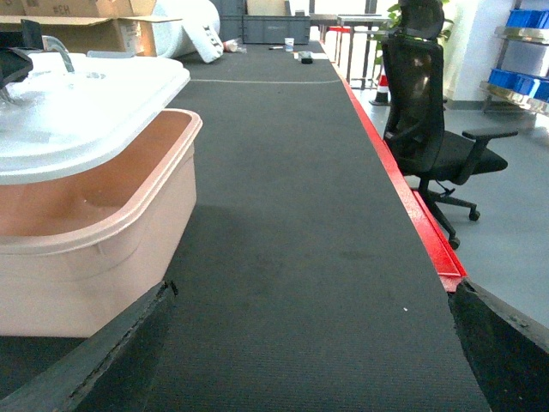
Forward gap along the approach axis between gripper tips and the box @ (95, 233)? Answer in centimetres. 12.6 cm
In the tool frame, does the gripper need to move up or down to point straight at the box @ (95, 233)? Down
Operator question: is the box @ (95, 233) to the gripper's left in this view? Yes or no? Yes
